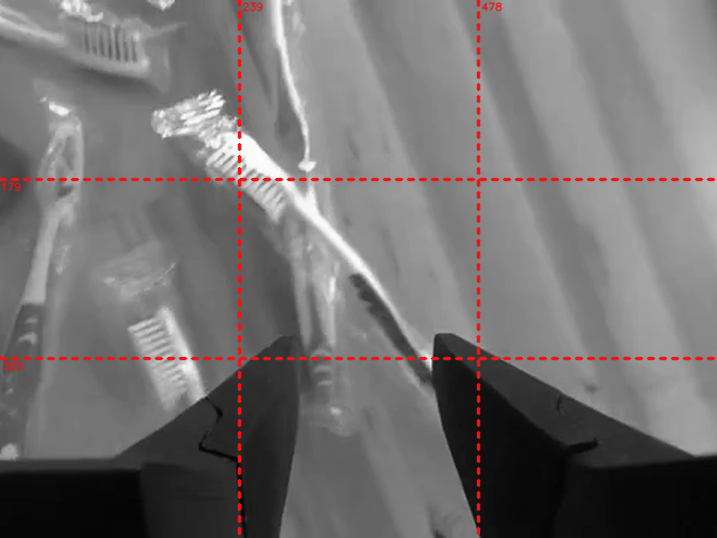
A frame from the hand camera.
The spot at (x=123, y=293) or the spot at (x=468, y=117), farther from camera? the spot at (x=468, y=117)
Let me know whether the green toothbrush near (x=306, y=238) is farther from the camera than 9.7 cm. yes
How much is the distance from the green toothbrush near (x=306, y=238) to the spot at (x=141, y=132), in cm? approximately 7.6 cm
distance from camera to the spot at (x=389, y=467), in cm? approximately 18.7 cm
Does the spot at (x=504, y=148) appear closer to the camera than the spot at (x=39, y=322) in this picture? no
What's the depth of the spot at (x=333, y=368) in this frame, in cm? approximately 18.1 cm
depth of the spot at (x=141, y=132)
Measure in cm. approximately 17.6 cm
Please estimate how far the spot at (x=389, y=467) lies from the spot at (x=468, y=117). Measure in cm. approximately 14.2 cm
